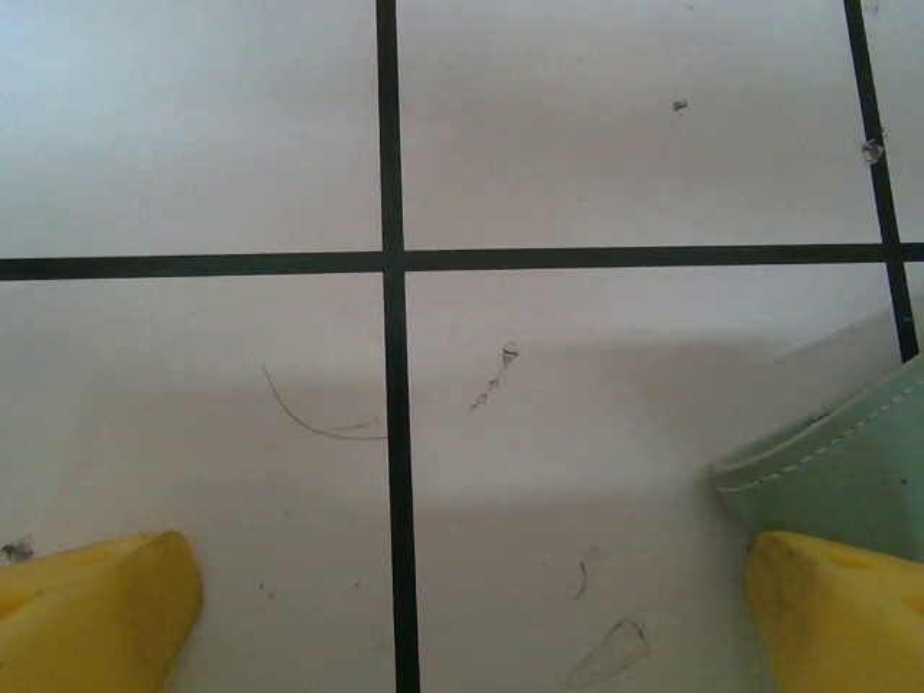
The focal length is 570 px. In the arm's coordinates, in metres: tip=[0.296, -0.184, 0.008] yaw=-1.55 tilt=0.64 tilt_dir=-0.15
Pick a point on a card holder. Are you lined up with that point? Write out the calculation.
Card holder: at (852, 449)
Going straight down, the gripper lands at: (465, 553)
Gap right in the picture ~ 0.061 m
Gap up in the picture ~ 0.018 m
Picture right, in the arm's axes = (cos(yaw), sin(yaw)) = (cos(-1.55), sin(-1.55)) = (0.021, -1.000)
Picture up, in the arm's axes = (-sin(yaw), cos(yaw)) = (1.000, 0.021)
Move = gap right * picture right + gap up * picture up = 0.061 * (0.021, -1.000) + 0.018 * (1.000, 0.021) = (0.019, -0.061) m
Goal = tip + move = (0.296, -0.184) + (0.019, -0.061) = (0.315, -0.245) m
Length of the move = sqrt(0.019**2 + (-0.061)**2) = 0.064 m
Lined up (within 0.02 m)? 0.064 >= 0.02, so no
